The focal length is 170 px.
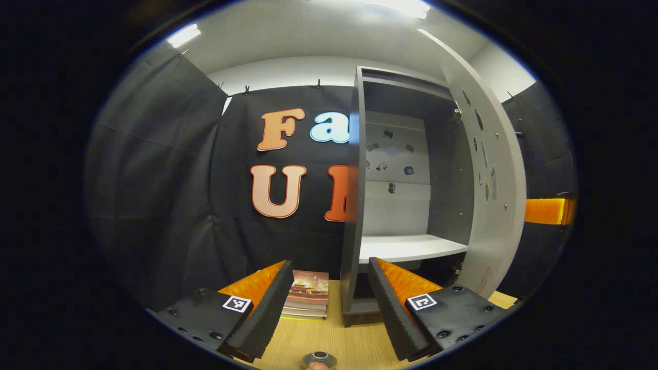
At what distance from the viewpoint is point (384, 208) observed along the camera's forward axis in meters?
0.647

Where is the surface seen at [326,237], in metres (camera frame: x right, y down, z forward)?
(-0.006, 0.299, 0.823)

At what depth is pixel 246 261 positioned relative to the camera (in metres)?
0.868

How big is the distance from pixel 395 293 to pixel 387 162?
66.6cm

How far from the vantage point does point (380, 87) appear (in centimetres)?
45.7

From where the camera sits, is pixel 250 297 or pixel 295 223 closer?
pixel 250 297

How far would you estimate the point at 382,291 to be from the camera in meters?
0.090

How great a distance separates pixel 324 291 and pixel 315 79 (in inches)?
57.78

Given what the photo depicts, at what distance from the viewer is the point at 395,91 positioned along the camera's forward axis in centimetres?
46.3

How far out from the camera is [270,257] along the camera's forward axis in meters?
0.841

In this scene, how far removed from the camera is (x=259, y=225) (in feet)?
2.831

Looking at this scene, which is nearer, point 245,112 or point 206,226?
point 206,226

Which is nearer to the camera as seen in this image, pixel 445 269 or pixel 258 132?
pixel 445 269

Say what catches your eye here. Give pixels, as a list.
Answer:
- bottle [320,357]

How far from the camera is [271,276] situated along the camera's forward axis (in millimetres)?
111

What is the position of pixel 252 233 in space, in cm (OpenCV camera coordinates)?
(-43.7, 30.8, 85.8)

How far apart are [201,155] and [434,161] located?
4.206 feet

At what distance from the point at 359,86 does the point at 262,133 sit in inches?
28.43
